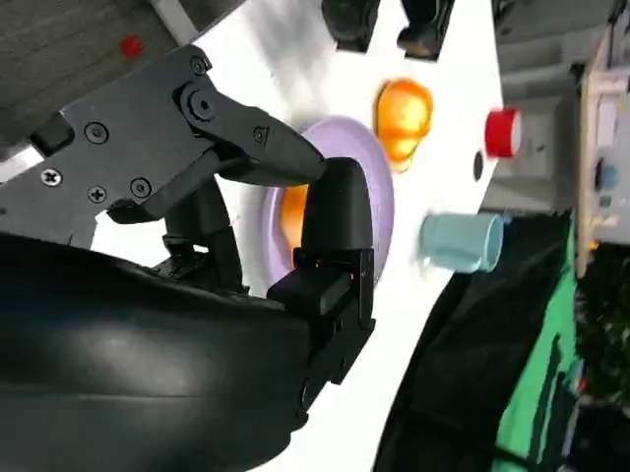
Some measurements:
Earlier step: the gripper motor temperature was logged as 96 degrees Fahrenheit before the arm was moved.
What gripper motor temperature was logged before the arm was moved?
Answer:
The logged gripper motor temperature was 96 degrees Fahrenheit.
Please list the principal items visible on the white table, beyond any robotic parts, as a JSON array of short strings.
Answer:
["purple plate", "orange-brown item on the plate", "orange-brown item beside the plate", "light blue cup", "red and white cylindrical object", "small dark oval object"]
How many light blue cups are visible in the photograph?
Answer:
One cup
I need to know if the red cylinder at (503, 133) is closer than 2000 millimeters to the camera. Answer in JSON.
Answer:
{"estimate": true}
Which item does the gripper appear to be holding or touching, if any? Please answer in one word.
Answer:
Plate
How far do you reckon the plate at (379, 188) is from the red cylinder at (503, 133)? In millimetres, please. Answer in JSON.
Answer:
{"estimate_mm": 460}
